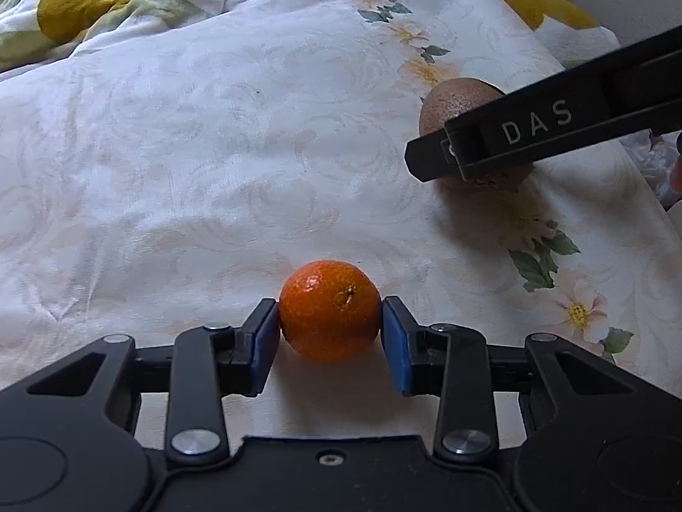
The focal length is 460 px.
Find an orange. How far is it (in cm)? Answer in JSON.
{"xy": [329, 304], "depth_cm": 13.3}
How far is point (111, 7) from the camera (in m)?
0.531
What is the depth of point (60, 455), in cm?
5.1
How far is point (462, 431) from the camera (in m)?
0.064
